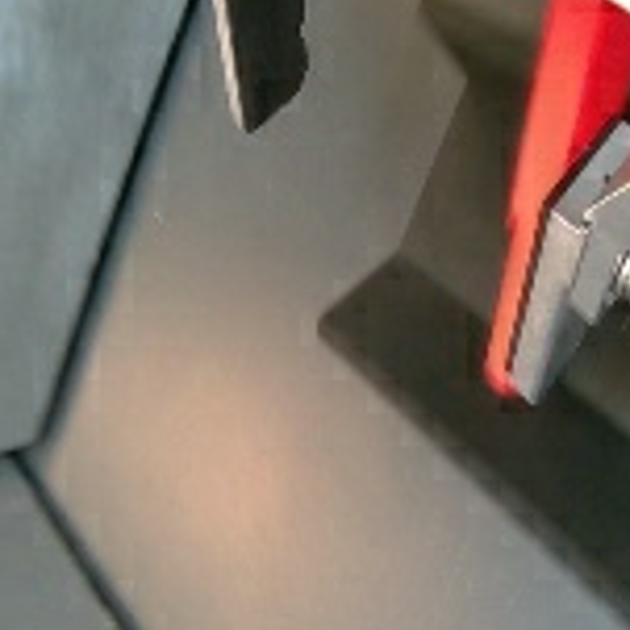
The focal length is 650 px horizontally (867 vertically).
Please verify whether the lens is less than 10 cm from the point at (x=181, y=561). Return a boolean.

False

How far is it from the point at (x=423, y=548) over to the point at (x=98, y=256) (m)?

Estimated: 0.199 m.

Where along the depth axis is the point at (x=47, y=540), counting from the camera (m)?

About 0.327 m.

